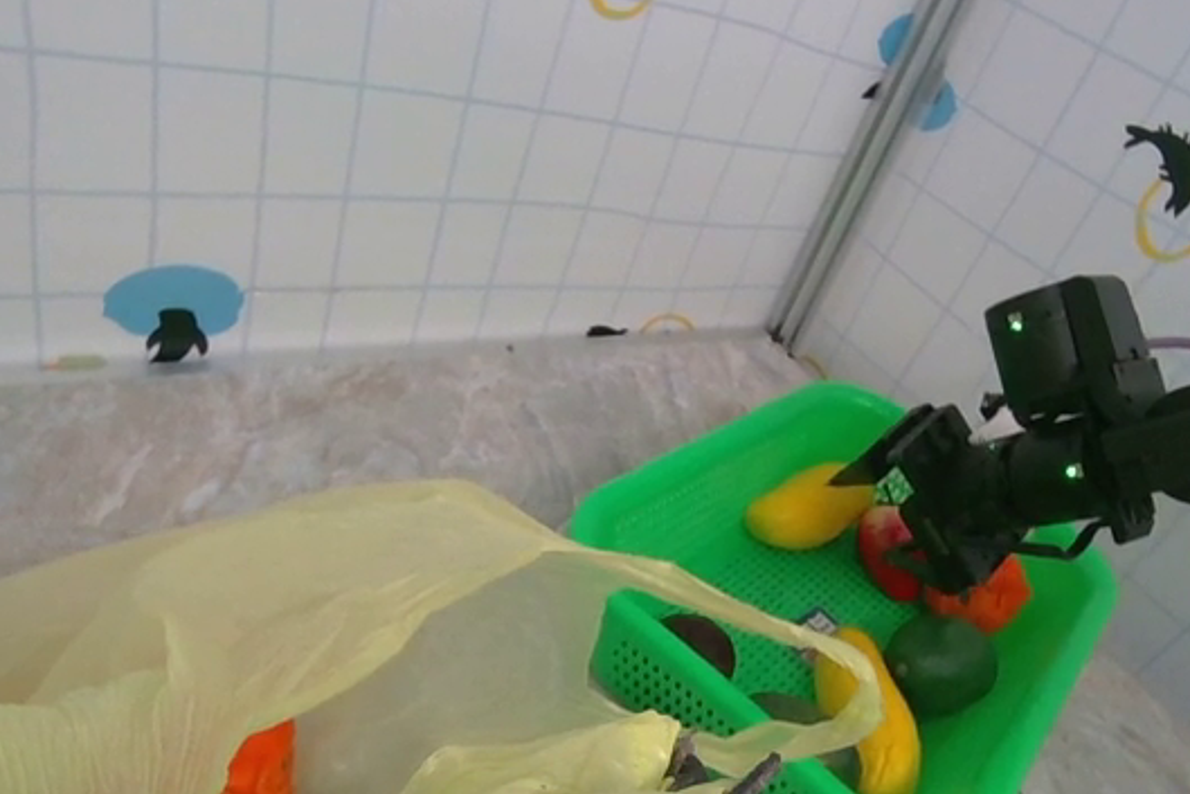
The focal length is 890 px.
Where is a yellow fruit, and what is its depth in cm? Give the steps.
Location: (806, 513)
Opposite edges: (790, 477), (830, 540)
Size in pixels = sqrt((830 - 790)^2 + (540 - 477)^2) = 75 px
True size: about 5.4 cm
Distance from the camera = focal length * true size / size in pixels = 890 * 5.4 / 75 = 64.1 cm
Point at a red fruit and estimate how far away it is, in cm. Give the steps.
Location: (880, 518)
Opposite edges: (876, 507), (897, 599)
Size in pixels = sqrt((897 - 876)^2 + (599 - 507)^2) = 94 px
True size: about 7.1 cm
Distance from the camera = focal length * true size / size in pixels = 890 * 7.1 / 94 = 67.2 cm
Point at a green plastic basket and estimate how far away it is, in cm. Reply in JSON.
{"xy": [675, 509], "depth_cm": 56.5}
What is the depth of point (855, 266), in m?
0.95
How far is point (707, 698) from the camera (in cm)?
42.6
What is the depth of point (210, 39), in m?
0.52
